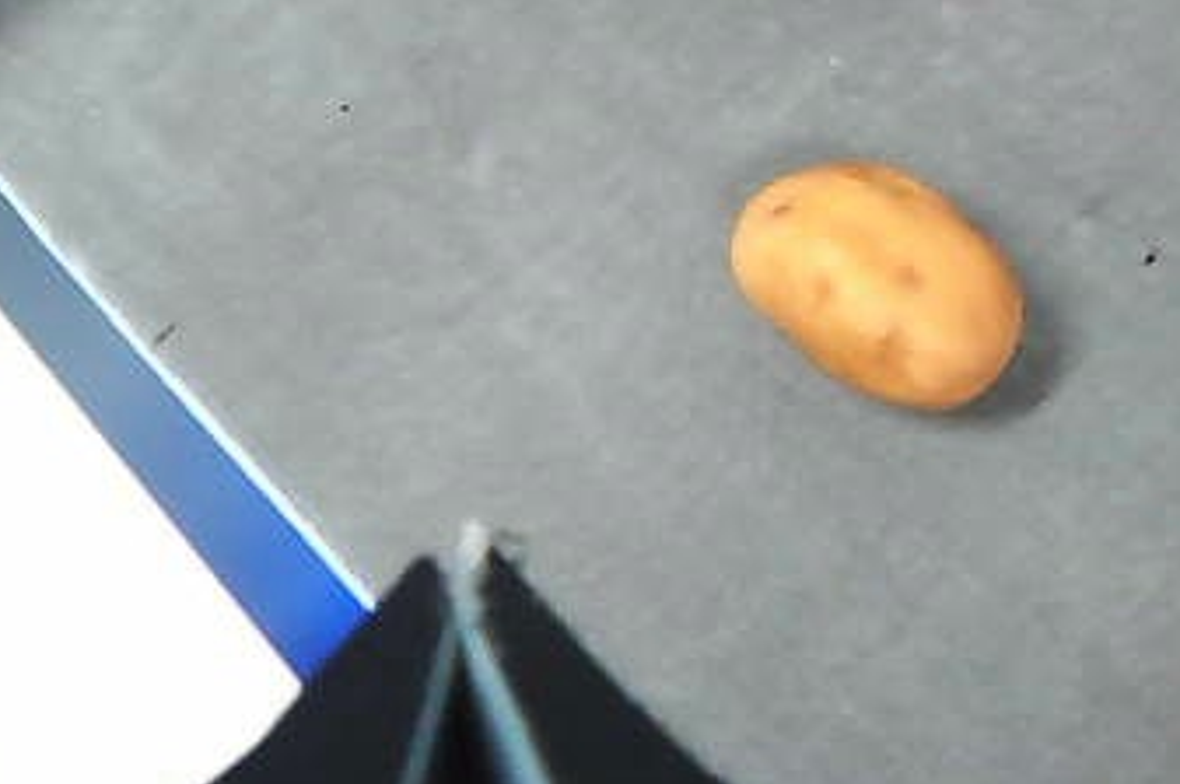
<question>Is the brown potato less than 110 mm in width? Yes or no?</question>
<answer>yes</answer>
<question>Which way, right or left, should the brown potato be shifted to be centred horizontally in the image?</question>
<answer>left</answer>
